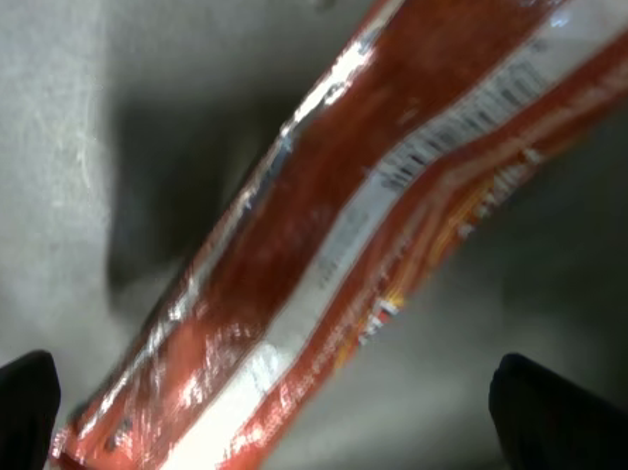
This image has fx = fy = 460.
Q: To push the barcode at (514,86) off the farther of the photo's left and right edges, which side of it do I poke, left or right?
A: Right
Q: Which side of the gripper, right or left, faces away from the wrapper at (498,51) in the camera image?
A: Left
